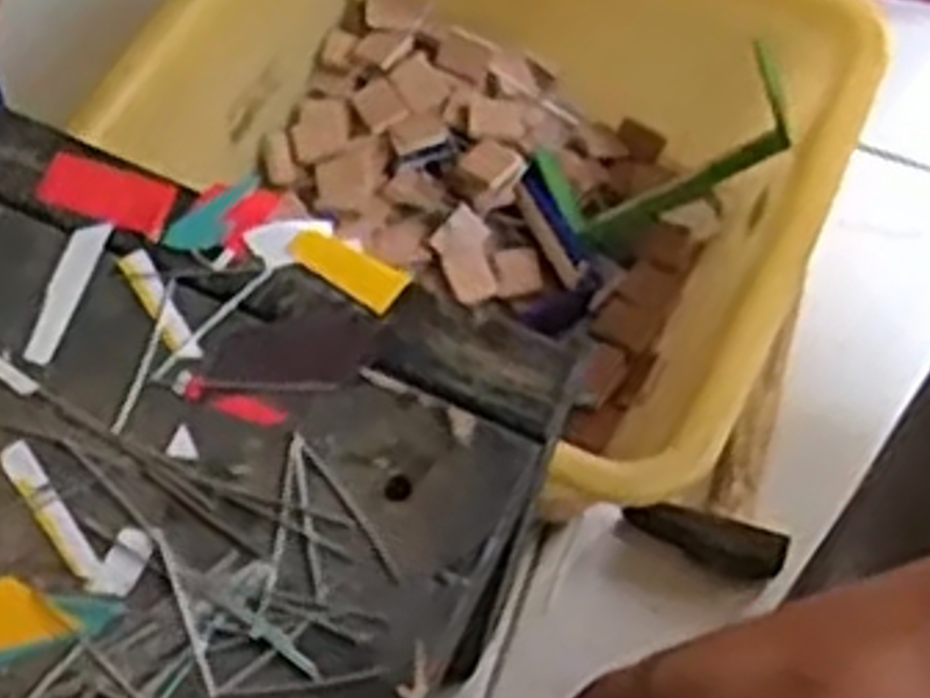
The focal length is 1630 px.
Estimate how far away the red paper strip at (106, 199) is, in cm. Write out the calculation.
Edges: (43, 172), (171, 217)
True size ≈ 4.3 cm
Size in the image = √((171 − 43)² + (217 − 172)²) = 136 px
Depth = focal length × true size ÷ size in the image = 1630 × 4.3 ÷ 136 = 51.5 cm
